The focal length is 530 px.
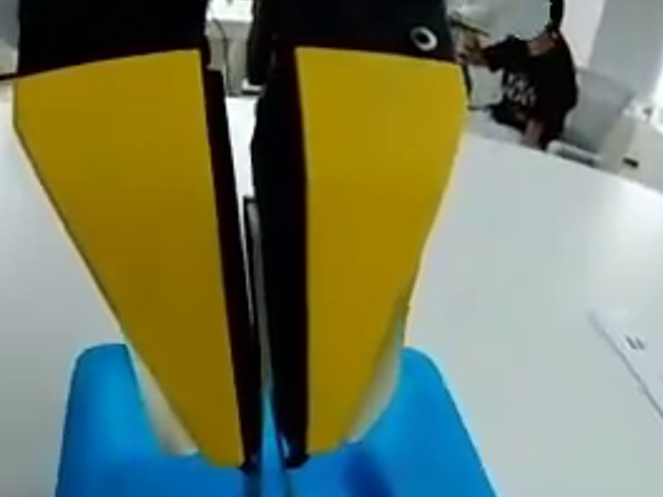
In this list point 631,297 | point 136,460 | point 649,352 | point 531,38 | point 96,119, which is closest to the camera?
point 96,119

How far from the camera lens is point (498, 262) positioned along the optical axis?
396 mm

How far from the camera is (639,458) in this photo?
0.239 meters

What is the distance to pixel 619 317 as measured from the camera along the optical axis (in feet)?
1.217

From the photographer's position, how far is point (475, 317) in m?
0.318

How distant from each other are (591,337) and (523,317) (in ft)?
0.181

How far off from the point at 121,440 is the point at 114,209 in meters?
0.140

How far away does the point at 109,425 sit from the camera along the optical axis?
0.152m

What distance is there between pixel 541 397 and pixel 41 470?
0.246 meters

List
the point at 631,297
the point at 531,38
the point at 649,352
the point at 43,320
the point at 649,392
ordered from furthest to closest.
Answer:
the point at 531,38, the point at 631,297, the point at 649,352, the point at 649,392, the point at 43,320

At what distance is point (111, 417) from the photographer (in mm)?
153

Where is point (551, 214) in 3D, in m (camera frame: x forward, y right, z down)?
(0.536, 0.232, -0.047)

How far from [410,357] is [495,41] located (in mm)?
2092

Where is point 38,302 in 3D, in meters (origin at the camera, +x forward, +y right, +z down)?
(0.251, -0.154, 0.021)

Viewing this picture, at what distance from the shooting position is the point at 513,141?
1999 millimetres

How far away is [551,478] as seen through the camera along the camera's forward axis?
21.4cm

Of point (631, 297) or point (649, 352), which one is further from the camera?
point (631, 297)

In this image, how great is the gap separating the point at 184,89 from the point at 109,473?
0.480 ft

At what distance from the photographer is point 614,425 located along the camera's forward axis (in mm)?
258

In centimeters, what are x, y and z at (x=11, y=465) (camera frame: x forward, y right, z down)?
(16.2, -12.2, 7.6)

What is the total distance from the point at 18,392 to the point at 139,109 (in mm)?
196

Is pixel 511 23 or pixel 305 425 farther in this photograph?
pixel 511 23
